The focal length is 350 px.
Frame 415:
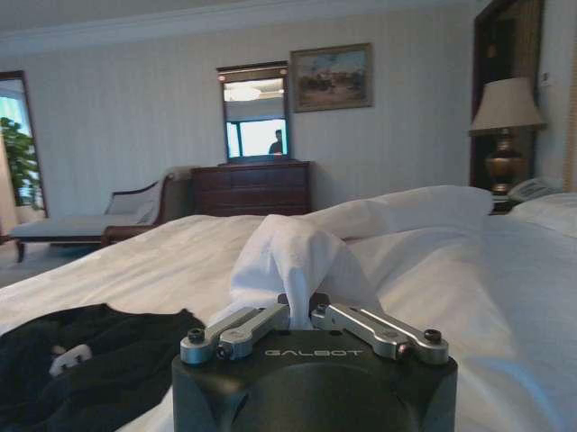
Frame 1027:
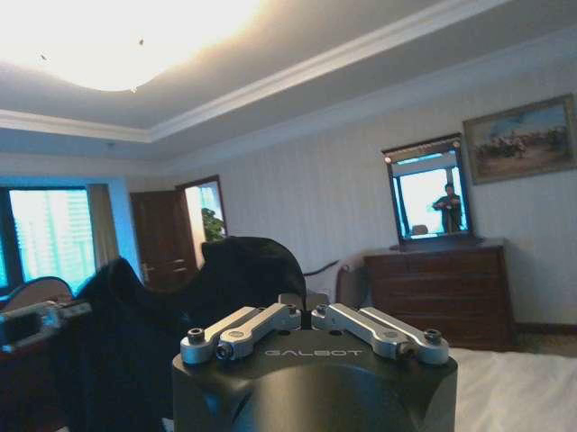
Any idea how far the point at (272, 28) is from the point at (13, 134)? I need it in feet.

8.5 ft

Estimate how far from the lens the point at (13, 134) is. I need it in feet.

10.4 ft

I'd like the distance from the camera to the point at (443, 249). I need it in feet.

9.9 ft

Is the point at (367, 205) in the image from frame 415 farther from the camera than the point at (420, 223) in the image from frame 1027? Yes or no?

no

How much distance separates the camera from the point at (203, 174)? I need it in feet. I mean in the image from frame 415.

11.3 ft

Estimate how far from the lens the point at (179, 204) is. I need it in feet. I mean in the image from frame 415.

11.6 ft

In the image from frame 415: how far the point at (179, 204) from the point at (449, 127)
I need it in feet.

9.1 ft

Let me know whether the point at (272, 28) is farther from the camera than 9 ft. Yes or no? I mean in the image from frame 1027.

no

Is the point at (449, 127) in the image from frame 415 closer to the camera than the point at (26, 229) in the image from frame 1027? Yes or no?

yes

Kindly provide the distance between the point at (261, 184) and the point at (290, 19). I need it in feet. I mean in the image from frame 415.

5.6 ft

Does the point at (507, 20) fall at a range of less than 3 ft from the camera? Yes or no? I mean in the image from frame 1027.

no

